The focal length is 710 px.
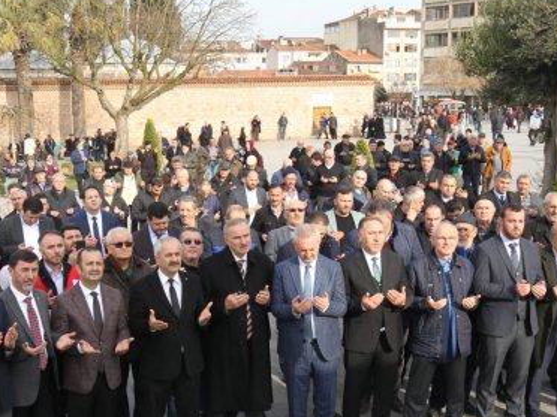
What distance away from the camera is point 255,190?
9928 millimetres

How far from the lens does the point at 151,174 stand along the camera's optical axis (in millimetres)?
17837

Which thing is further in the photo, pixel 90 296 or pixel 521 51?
pixel 521 51

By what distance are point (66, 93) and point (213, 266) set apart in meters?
29.7

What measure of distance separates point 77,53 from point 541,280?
942 inches

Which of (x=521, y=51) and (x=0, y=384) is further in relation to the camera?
(x=521, y=51)

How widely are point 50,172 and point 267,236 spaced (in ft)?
32.2

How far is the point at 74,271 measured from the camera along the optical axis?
575cm

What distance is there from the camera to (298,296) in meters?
5.41

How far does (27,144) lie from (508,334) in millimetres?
23504

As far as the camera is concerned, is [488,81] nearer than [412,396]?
No

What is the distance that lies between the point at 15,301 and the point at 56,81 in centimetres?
3004

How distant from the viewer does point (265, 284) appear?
5732mm

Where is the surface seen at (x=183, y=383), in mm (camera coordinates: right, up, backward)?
(-730, -1346, -5406)

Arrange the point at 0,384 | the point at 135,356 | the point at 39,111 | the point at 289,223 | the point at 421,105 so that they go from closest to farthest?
1. the point at 0,384
2. the point at 135,356
3. the point at 289,223
4. the point at 39,111
5. the point at 421,105

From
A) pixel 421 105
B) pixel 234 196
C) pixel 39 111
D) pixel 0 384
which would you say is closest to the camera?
pixel 0 384

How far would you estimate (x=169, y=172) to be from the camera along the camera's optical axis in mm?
12809

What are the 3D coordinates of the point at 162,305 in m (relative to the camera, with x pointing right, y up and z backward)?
(-0.86, -0.72, -5.22)

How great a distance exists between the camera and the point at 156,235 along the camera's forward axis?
729 centimetres

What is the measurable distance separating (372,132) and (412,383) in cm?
2698

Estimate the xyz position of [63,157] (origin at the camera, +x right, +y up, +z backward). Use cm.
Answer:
(-904, 215, -2929)

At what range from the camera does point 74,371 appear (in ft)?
16.6

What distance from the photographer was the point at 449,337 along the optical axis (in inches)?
230
